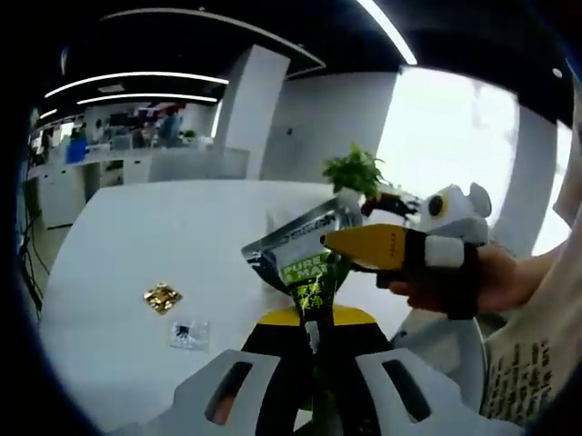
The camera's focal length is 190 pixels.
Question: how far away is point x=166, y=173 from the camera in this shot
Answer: About 0.98 m from the camera.

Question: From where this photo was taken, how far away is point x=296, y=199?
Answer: Maybe 1.04 m.

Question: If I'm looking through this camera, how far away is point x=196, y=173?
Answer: About 1.27 m.

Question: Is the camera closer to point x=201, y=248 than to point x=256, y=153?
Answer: Yes.

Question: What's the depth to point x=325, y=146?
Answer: Roughly 2.73 m.

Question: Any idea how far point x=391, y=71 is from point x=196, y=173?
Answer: They're about 2.70 m apart.

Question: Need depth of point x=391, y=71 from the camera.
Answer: 1.86 m from the camera.

